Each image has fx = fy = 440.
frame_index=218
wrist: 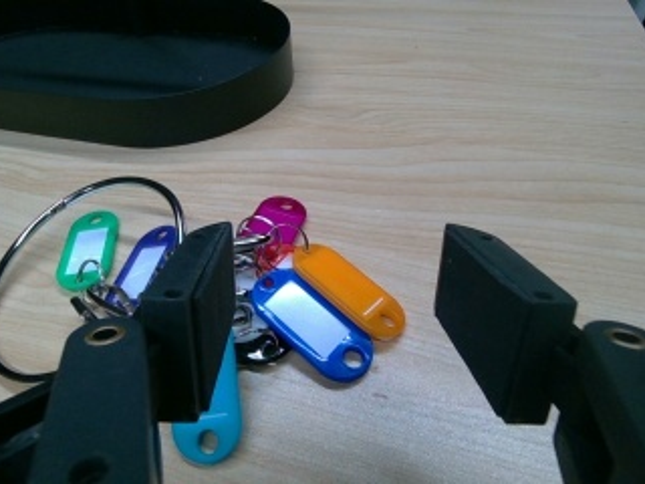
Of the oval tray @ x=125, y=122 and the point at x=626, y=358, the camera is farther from the oval tray @ x=125, y=122.
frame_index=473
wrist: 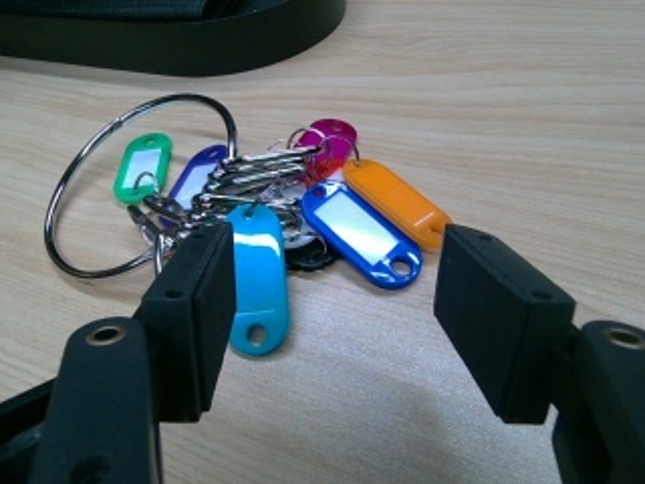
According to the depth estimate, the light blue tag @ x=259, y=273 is 0.14 metres from the camera.
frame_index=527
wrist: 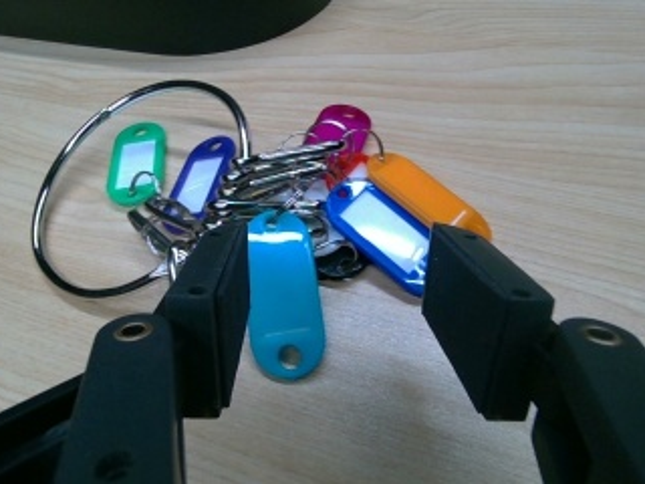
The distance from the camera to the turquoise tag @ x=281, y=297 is 0.12 metres.
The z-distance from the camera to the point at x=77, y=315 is 0.14 metres.
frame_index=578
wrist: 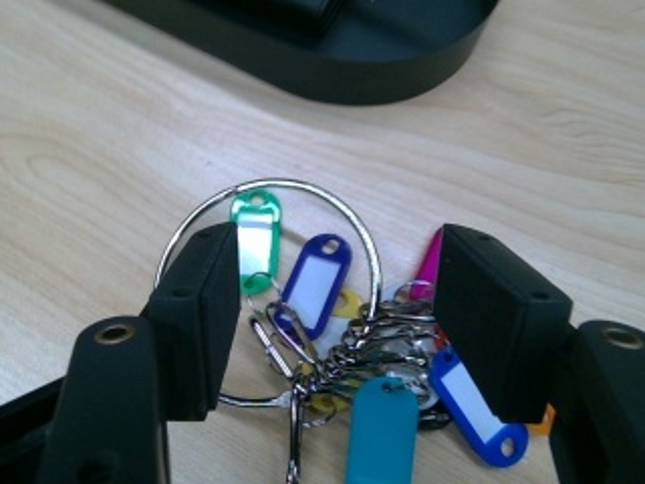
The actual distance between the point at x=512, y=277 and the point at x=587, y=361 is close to 0.02 metres.
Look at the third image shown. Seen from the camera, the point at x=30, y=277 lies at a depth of 0.15 metres.
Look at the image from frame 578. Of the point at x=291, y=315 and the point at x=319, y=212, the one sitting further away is the point at x=319, y=212.
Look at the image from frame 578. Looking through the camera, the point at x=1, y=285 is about 0.17 metres away.
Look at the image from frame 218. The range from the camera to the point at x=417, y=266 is 0.18 metres.
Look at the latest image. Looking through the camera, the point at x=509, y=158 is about 0.21 metres away.
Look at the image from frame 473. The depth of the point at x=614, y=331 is 0.07 metres.
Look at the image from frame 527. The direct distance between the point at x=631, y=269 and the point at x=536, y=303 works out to 0.09 metres.
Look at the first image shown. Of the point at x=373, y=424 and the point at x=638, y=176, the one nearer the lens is the point at x=373, y=424.
